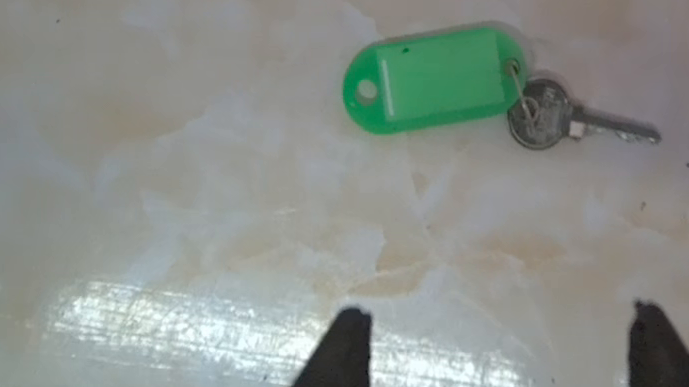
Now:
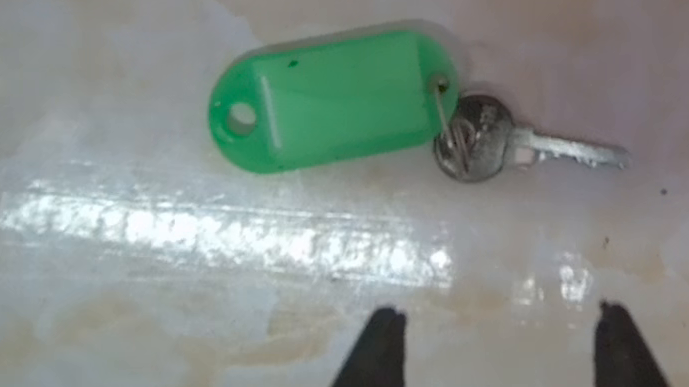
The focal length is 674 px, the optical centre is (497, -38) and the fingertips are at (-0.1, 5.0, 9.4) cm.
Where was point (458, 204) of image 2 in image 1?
[525, 167]
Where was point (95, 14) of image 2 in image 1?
[267, 13]
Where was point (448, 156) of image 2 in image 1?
[518, 126]
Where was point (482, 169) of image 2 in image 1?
[544, 139]
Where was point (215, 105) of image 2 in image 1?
[347, 82]
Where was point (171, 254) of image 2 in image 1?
[307, 199]
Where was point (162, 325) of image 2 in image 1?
[296, 258]
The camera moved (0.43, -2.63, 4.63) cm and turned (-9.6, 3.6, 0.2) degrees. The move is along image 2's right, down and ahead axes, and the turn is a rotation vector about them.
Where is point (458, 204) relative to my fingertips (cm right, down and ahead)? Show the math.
Match in image 1: (525, 167)
Lens distortion: small
Without the rotation = (525, 167) rotated by (9.6, -3.6, -0.2) degrees = (483, 48)
Disparity in y = 48 - 204 = -156 px
Pixels from centre = 48 - (-38) = 86 px
Depth = (focal length * move down - pixels from centre * move ahead) / disparity = (674 * (-2.63) - 86 * 4.63) / (-156) = (-1772.62 - 398.18) / (-156) = -2170.8 / (-156) = 13.9 cm
Right of the camera: about -0.8 cm
Down from the camera: about 4.7 cm
From the fingertips = (right, down, depth) - fingertips = (-0.8, 4.7, 13.9) - (-0.1, 5.0, 9.4) = (-0.7, -0.3, 4.5) cm
Between the fingers? no
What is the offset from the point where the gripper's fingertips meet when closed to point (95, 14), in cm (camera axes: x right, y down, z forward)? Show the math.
Match in image 1: (267, 13)
Lens distortion: small
Without the rotation = (267, 13) rotated by (9.6, -3.6, -0.2) degrees = (218, -99)
Disparity in x = 218 - 95 = 123 px
Pixels from centre = 218 - 497 = -279 px
Depth = (focal length * move right - pixels from centre * move ahead) / disparity = (674 * 0.43 - (-279) * 4.63) / 123 = (289.82 - (-1291.77)) / 123 = 1581.59 / 123 = 12.9 cm
Right of the camera = (x - centre x) * depth / focal length = (95 - 497) * 12.9 / 674 = -7.7 cm
Down from the camera = (y - centre y) * depth / focal length = (14 - (-38)) * 12.9 / 674 = 1.0 cm
From the fingertips = (right, down, depth) - fingertips = (-7.7, 1.0, 12.9) - (-0.1, 5.0, 9.4) = (-7.6, -4.0, 3.5) cm
Between the fingers? no
